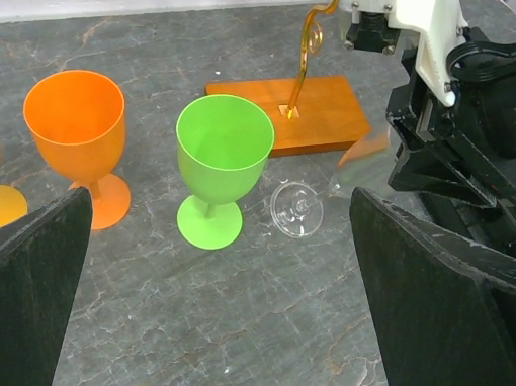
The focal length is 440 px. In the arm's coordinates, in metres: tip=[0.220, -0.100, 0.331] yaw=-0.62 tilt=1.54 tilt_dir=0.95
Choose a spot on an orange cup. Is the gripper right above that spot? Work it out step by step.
Orange cup: pixel (75, 100)
Where the gripper would land: (186, 378)
Gap right in the image ≈ -0.120 m
Gap up in the image ≈ 0.209 m
Image right, in the arm's axes = (cos(yaw), sin(yaw)) = (cos(-0.62), sin(-0.62)) = (0.814, -0.581)
Image up, in the arm's axes = (-sin(yaw), cos(yaw)) = (0.581, 0.814)
Move = gap right * image right + gap up * image up = -0.120 * (0.814, -0.581) + 0.209 * (0.581, 0.814) = (0.024, 0.240) m
Target = tip + move = (0.220, -0.100) + (0.024, 0.240) = (0.244, 0.140) m
Distance to move = sqrt(0.024^2 + 0.240^2) = 0.241 m
Lined up (within 0.02 m)? 0.241 >= 0.02, so no
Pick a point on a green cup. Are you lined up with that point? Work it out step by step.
Green cup: pixel (224, 128)
Where the gripper would land: (186, 378)
Gap right in the image ≈ 0.021 m
Gap up in the image ≈ 0.193 m
Image right, in the arm's axes = (cos(yaw), sin(yaw)) = (cos(-0.62), sin(-0.62)) = (0.814, -0.581)
Image up, in the arm's axes = (-sin(yaw), cos(yaw)) = (0.581, 0.814)
Move = gap right * image right + gap up * image up = 0.021 * (0.814, -0.581) + 0.193 * (0.581, 0.814) = (0.129, 0.145) m
Target = tip + move = (0.220, -0.100) + (0.129, 0.145) = (0.349, 0.045) m
Distance to move = sqrt(0.129^2 + 0.145^2) = 0.194 m
Lined up (within 0.02 m)? 0.194 >= 0.02, so no
